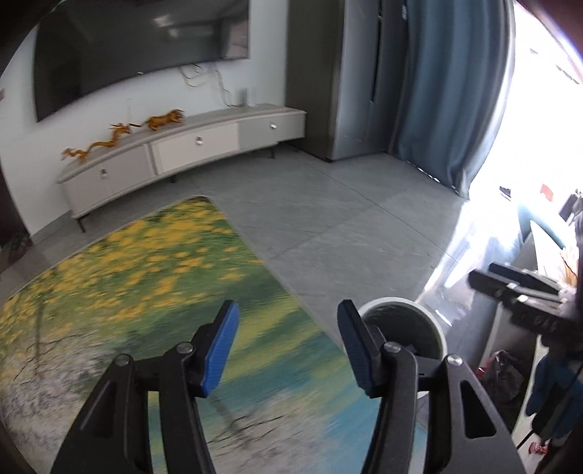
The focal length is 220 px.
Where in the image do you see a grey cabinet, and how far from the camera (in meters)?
(346, 80), 1.179 meters

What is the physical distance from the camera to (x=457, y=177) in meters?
1.465

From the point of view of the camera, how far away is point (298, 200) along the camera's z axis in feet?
4.010

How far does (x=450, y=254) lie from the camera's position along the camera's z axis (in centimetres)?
96.7

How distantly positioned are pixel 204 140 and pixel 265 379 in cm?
140.5

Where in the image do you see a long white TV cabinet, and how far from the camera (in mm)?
(182, 150), 1170 mm

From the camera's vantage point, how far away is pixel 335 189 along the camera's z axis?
134.3 centimetres

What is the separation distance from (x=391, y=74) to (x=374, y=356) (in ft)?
6.904

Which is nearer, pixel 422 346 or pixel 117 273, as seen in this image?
pixel 117 273

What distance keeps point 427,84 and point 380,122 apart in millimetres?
599

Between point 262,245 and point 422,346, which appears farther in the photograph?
point 262,245

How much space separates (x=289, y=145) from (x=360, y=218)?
1137mm

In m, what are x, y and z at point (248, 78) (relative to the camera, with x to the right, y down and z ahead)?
(-0.312, -1.292, 1.360)

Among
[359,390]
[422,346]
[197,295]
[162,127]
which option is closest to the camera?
[359,390]

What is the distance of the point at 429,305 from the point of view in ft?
2.448

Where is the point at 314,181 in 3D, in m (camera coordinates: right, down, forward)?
(0.168, -0.422, 1.411)

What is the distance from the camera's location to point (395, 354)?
67 mm

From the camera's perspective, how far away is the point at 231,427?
0.451ft

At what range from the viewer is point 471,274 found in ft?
0.506
